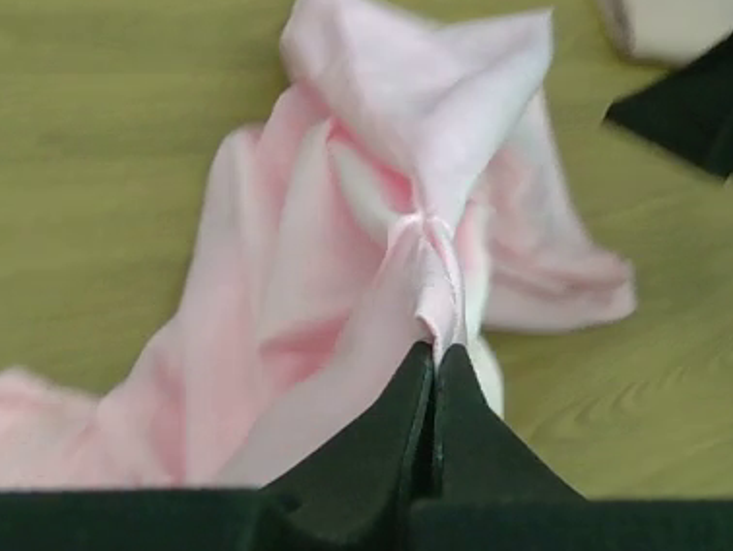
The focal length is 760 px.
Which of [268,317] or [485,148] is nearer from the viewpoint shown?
[485,148]

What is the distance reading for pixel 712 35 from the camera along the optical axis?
24.35 inches

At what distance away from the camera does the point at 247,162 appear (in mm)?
392

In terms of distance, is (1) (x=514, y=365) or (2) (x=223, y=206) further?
(1) (x=514, y=365)

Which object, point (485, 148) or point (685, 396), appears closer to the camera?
point (485, 148)

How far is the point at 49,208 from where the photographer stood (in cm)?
37.0

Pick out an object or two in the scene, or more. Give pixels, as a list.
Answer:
- bright pink t-shirt (359, 229)

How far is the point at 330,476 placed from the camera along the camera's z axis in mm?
85

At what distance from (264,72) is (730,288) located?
1.177ft

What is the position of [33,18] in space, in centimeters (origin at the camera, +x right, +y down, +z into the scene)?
(-16.9, -13.2, 41.0)

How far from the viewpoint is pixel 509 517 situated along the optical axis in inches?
1.27

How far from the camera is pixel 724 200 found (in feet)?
1.88

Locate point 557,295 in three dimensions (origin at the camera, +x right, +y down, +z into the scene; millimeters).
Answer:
(116, 12, 451)

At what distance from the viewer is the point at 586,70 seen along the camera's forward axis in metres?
0.57

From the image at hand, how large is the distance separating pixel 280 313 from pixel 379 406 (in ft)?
0.64

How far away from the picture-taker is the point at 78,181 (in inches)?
15.02

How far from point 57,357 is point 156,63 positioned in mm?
172

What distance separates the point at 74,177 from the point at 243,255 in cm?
9.7
